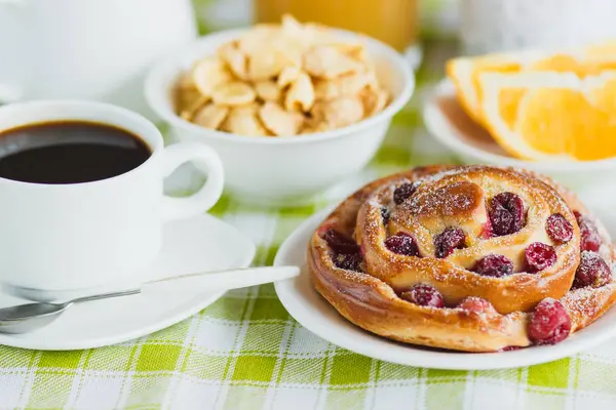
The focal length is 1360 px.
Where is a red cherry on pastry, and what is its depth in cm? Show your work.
Location: (549, 322)
Edge pixels: (542, 343), (555, 299)
Size in the image = √((555 - 542)² + (343 - 299)²) = 46 px
Real size ≈ 1.7 cm
Distance from the camera = focal length × real size / size in the image = 1360 × 1.7 / 46 = 50.3 cm
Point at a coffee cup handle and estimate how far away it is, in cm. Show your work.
Location: (203, 192)
Edge pixels: (187, 216), (197, 144)
Size in the image = √((197 - 187)² + (216 - 144)²) = 73 px
Real size ≈ 3.1 cm
Distance from the camera = focal length × real size / size in the image = 1360 × 3.1 / 73 = 57.8 cm
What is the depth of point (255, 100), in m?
0.645
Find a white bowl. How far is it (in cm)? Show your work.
Location: (284, 154)
Edge pixels: (155, 113), (383, 137)
Size in the image = √((383 - 155)² + (137 - 113)²) = 229 px
Real size ≈ 10.6 cm
Distance from the camera = focal length × real size / size in the image = 1360 × 10.6 / 229 = 63.0 cm
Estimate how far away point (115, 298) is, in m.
0.560
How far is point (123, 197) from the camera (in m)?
0.545
